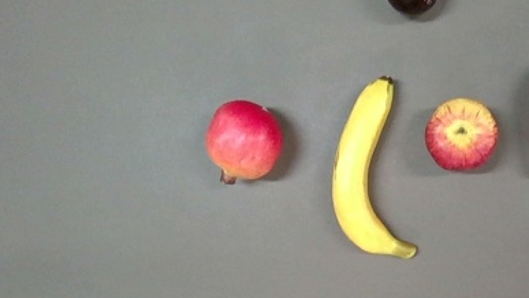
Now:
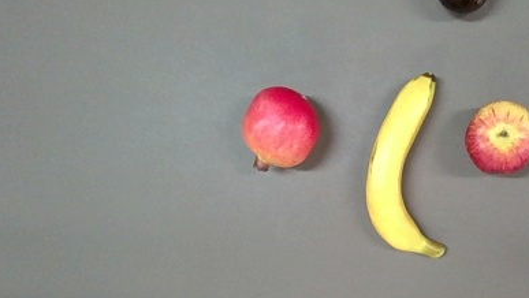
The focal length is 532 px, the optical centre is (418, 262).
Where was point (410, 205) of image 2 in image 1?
[378, 208]
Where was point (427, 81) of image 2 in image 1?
[384, 84]
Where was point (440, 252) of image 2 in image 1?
[411, 252]
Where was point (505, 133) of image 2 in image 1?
[462, 130]
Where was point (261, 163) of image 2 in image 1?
[227, 176]
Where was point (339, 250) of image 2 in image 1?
[313, 257]
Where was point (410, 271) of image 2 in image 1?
[384, 273]
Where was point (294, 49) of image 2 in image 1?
[253, 62]
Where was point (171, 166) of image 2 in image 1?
[142, 185]
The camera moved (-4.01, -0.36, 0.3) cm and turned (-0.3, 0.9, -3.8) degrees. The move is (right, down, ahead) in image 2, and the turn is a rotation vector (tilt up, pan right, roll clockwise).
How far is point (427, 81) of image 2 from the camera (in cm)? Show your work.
Match in image 1: (384, 84)
Lens distortion: small
Without the rotation = (384, 84) rotated by (0.3, -0.9, 3.8) degrees = (388, 79)
Shift in x = 388 - 427 = -39 px
Pixels from centre = 388 - 418 = -30 px
Depth = (focal length * move right - pixels from centre * move ahead) / shift = (532 * (-4.01) - (-30) * 0.3) / (-39) = (-2133.32 - (-9)) / (-39) = -2124.32 / (-39) = 54.5 cm
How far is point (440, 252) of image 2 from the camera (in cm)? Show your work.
Match in image 1: (411, 252)
Lens distortion: small
Without the rotation = (411, 252) rotated by (0.3, -0.9, 3.8) degrees = (403, 248)
Shift in x = 403 - 440 = -37 px
Pixels from centre = 403 - 418 = -15 px
Depth = (focal length * move right - pixels from centre * move ahead) / shift = (532 * (-4.01) - (-15) * 0.3) / (-37) = (-2133.32 - (-4.5)) / (-37) = -2128.82 / (-37) = 57.5 cm
